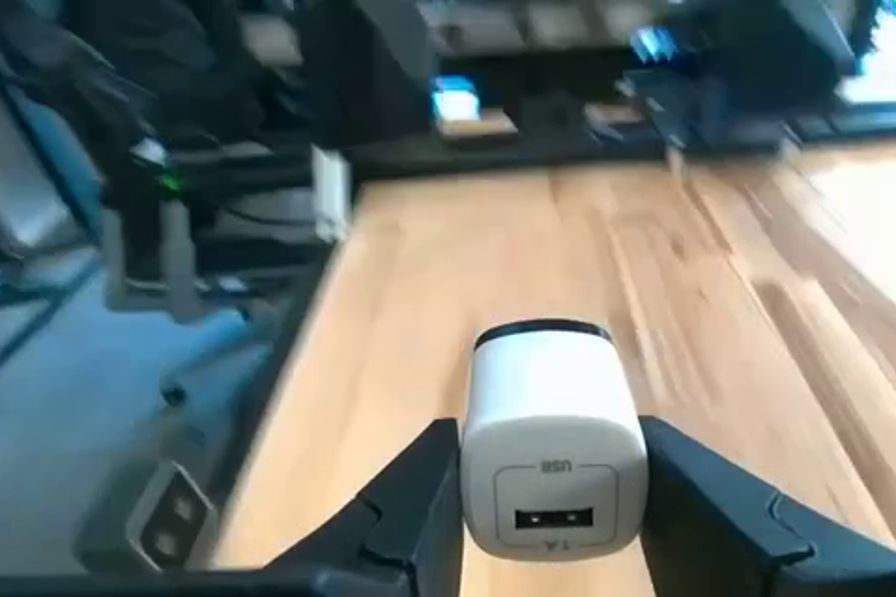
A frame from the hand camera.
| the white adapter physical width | 2.7 cm |
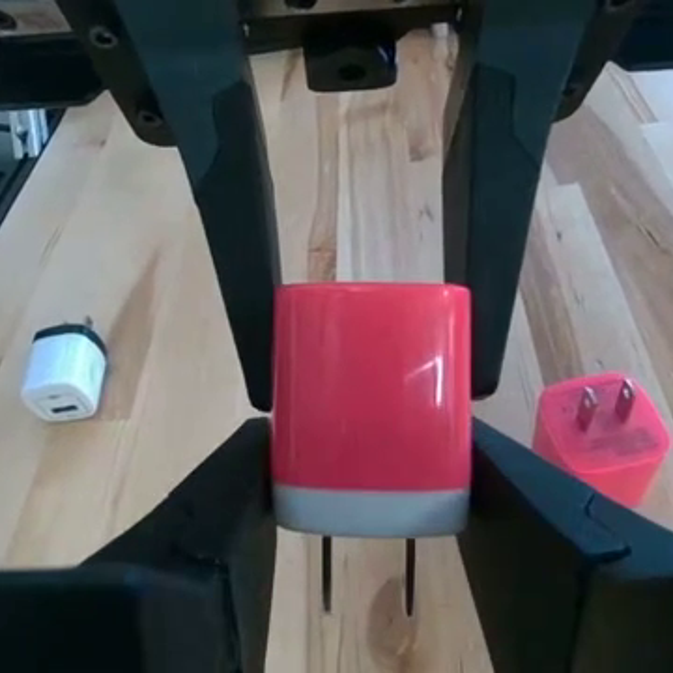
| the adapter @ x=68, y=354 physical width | 3.2 cm |
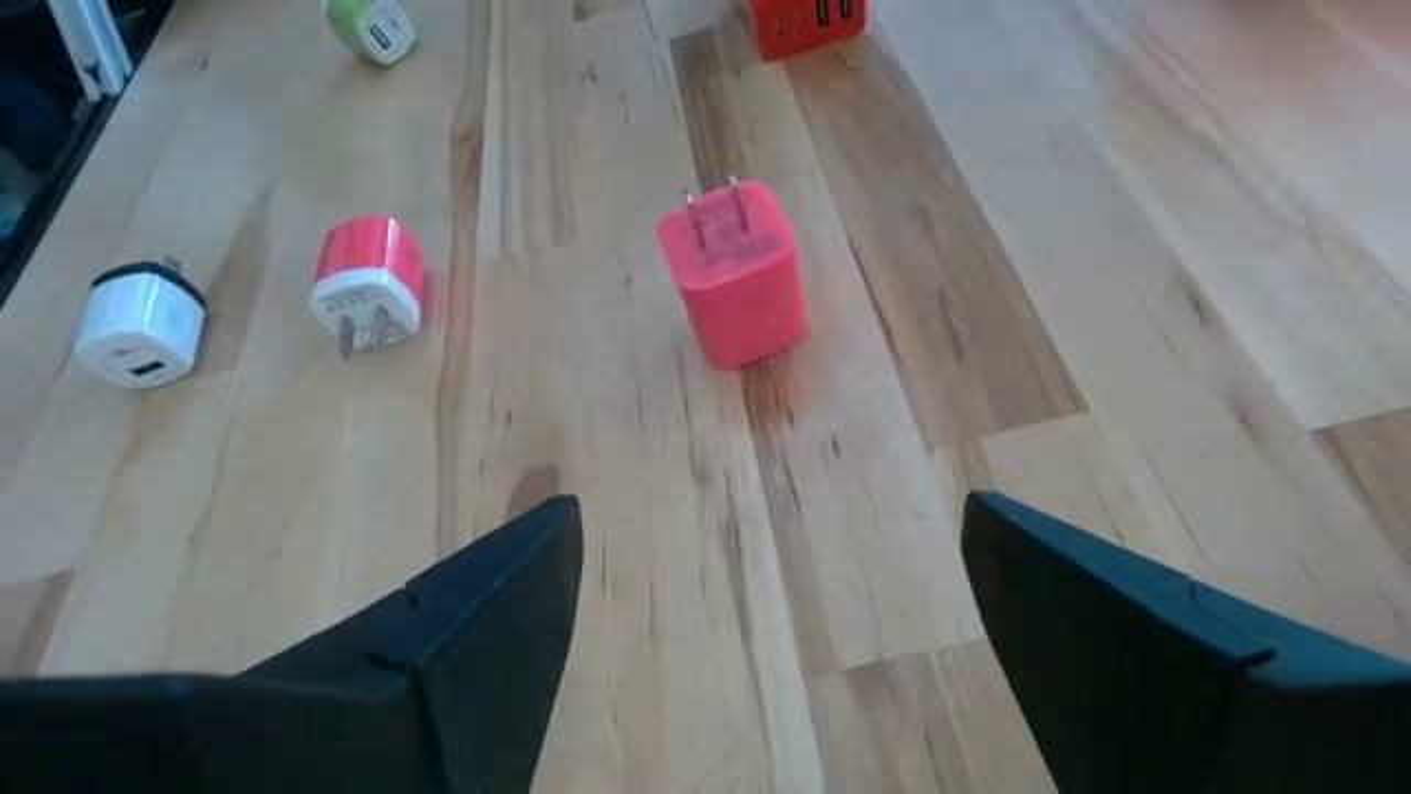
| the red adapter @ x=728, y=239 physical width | 3.2 cm |
